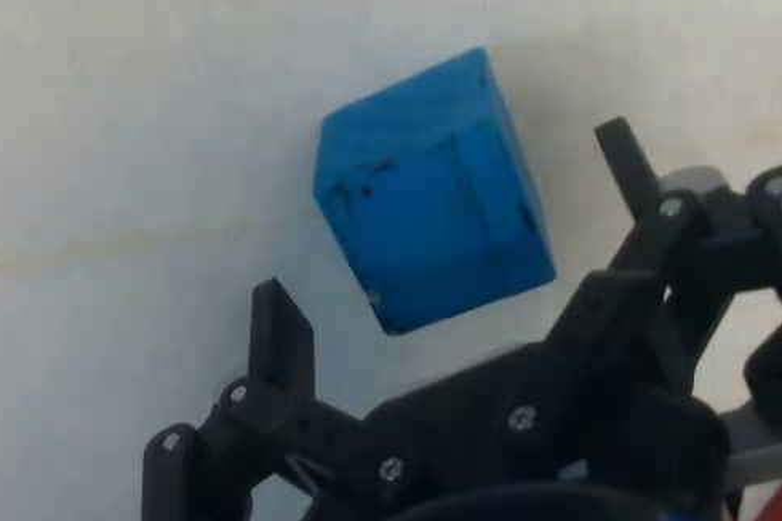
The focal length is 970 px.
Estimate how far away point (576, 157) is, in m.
0.287
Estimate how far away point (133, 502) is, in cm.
38.0
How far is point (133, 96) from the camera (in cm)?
28.6
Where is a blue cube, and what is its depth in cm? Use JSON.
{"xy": [427, 198], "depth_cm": 24.2}
